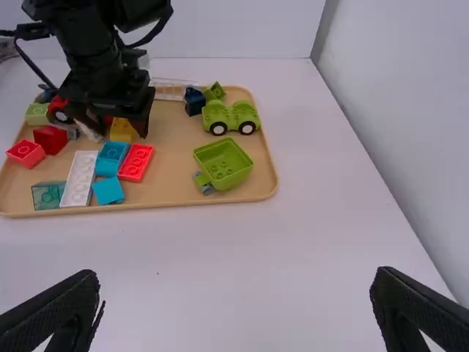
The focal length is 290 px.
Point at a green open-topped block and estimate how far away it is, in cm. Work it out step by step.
Pixel: (223, 163)
Edges: (197, 174), (248, 156)
Apparent span = √((248 − 197)² + (174 − 156)²) = 54 px
Real span ≈ 7.5 cm
Depth = focal length × real span / apparent span = 290 × 7.5 / 54 = 40.3 cm
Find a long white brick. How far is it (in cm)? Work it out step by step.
Pixel: (79, 178)
Edges: (67, 176), (92, 181)
Apparent span = √((92 − 67)² + (181 − 176)²) = 25 px
Real span ≈ 3.5 cm
Depth = focal length × real span / apparent span = 290 × 3.5 / 25 = 40.6 cm
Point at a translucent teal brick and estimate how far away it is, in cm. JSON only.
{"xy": [48, 195], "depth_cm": 36.7}
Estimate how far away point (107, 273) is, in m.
0.32
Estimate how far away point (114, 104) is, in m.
0.36
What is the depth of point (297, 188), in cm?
43.0
